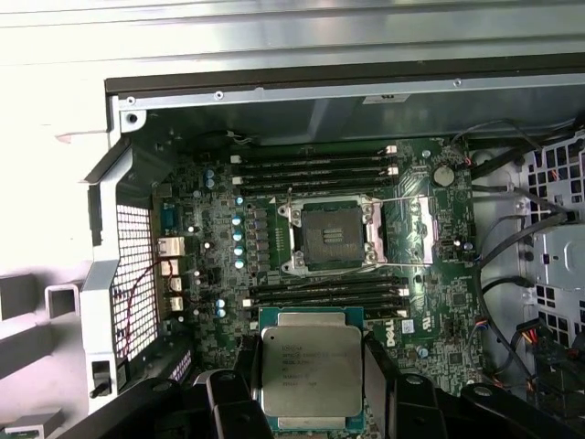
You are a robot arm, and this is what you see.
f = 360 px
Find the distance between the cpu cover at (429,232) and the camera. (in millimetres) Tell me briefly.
302 mm.

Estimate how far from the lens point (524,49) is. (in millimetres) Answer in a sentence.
Its depth is about 379 mm.

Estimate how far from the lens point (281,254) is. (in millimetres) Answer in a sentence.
The depth is 353 mm.

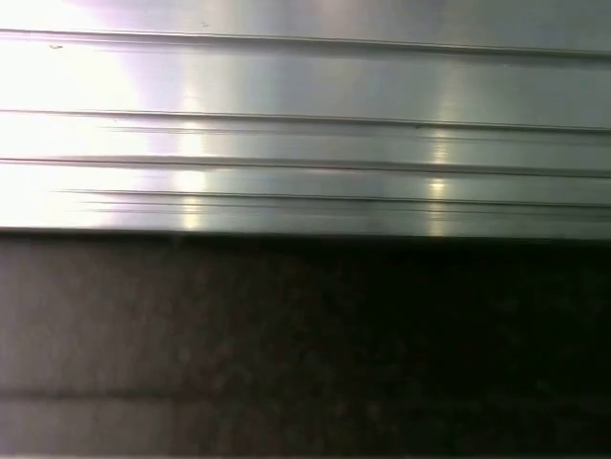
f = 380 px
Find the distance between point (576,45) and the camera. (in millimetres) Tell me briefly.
185 mm.

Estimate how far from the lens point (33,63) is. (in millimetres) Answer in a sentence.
Its depth is about 182 mm.

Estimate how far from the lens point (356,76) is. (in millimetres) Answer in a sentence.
The depth is 187 mm.

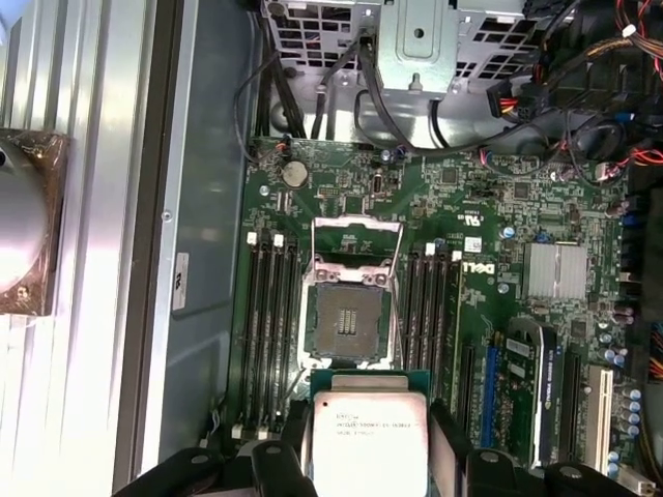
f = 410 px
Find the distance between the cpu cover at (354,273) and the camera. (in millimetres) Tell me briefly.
317 mm.

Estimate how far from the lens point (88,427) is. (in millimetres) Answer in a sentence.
Its depth is about 351 mm.

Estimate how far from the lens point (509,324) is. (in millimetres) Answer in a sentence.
The depth is 302 mm.

